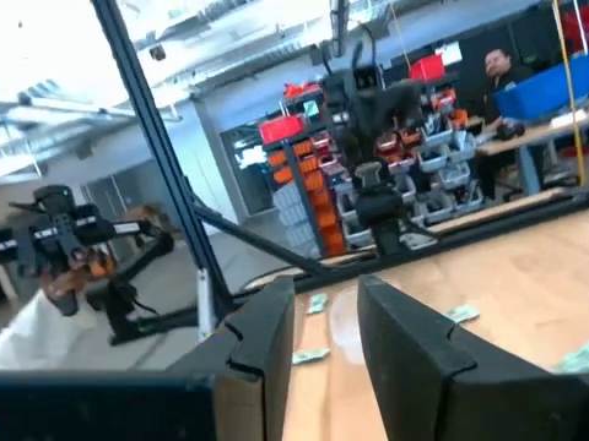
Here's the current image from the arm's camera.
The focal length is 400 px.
Tell me how far into the scene the surface at 567,344 sits, measured from the camera. (in centimeters) Number only. 39.1
the surface at 400,366 or the surface at 583,271 nearer to camera surface at 400,366
How far does the camera sit from the surface at 411,272? (in centimeters) Number only. 69.7
Please determine how far apart the surface at 400,366 and the surface at 490,128 are. (in centimeters) Number only. 258.2
I want to know how far the surface at 490,128 is from the camera. (in centimeters) Number only. 233.2
Compute the depth of the surface at 0,170 in camera coordinates. (in centimeters) Number only. 483.9
The surface at 400,265 is how far from the camera? (in centimeters) Number only. 75.5
Any idea how far the surface at 400,265 is from the surface at 411,272? (in centimeters) Number only. 5.8
